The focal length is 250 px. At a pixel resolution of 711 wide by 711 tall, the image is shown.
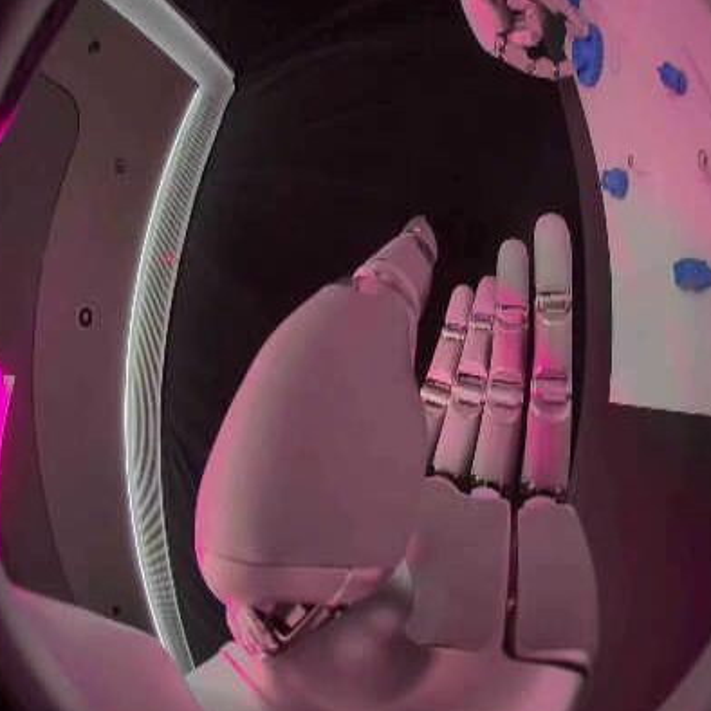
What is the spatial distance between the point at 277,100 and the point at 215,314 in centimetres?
78.2

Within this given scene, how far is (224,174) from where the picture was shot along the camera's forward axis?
3.061ft

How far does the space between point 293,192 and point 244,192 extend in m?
0.30

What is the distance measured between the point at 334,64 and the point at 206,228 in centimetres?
78.5

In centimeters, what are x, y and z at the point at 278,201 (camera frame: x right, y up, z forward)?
(-25.5, 39.1, 70.7)

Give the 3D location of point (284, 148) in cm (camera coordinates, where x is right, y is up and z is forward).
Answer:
(-27.0, 58.2, 73.3)

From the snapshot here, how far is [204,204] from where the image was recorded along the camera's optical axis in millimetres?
1000

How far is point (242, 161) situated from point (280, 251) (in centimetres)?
53.0

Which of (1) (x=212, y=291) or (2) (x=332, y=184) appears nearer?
(2) (x=332, y=184)

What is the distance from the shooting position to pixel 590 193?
19.6 centimetres

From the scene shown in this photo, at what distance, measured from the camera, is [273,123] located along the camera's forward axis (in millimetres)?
794

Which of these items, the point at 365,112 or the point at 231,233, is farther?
the point at 231,233

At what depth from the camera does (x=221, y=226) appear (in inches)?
34.65

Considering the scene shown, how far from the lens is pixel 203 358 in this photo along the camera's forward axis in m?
0.86

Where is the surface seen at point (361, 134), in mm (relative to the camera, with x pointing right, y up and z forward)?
(7, 506, 587)

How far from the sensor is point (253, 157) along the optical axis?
0.82 m

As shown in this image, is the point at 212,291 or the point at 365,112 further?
the point at 212,291

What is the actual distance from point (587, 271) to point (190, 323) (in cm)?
124.8

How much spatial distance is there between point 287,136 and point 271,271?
17.21 inches

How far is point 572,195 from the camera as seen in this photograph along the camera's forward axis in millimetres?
221

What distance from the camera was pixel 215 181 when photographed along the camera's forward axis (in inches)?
38.34
